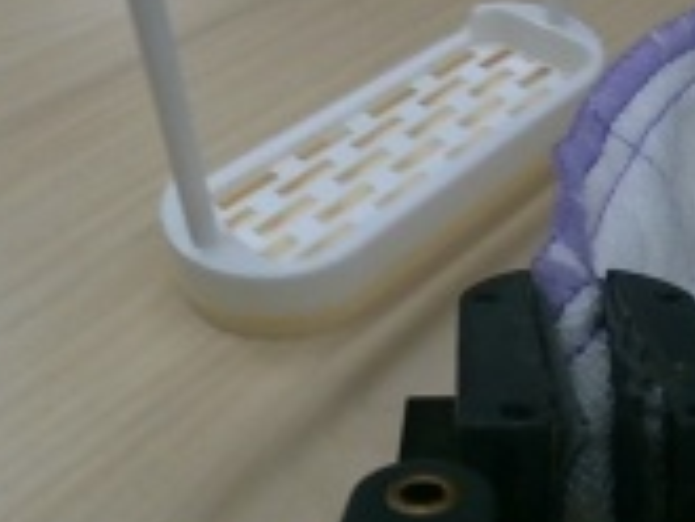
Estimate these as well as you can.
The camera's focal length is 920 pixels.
Question: Compare the depth of the spot at (103, 494) and the white rack at (364, 166); which is closer to the camera?
Answer: the spot at (103, 494)

Question: From the camera, how far is the spot at (330, 246)? No need to be exact.
Answer: approximately 250 millimeters

Question: Depth ordering question: the spot at (574, 258) in front of the spot at (473, 418) relative to the camera? Return a boolean.
Answer: false

Question: Quick one: depth of the spot at (351, 431)? No need to be exact.
Answer: approximately 235 millimeters

Question: Could you estimate how far the spot at (360, 292) is from the camera? No need to be exact.
Answer: approximately 258 millimeters

Question: Any idea how far the white rack at (364, 166) is from the spot at (473, 418)? No need to be exact.
Answer: approximately 221 millimeters

Question: Where along the depth axis is the spot at (225, 69), counting from the camera? No need to be exact.
Answer: approximately 362 millimeters

Question: What is the distance between the spot at (330, 246) and the spot at (360, 292), measured point to point? No need to be exact.
Answer: approximately 17 millimeters

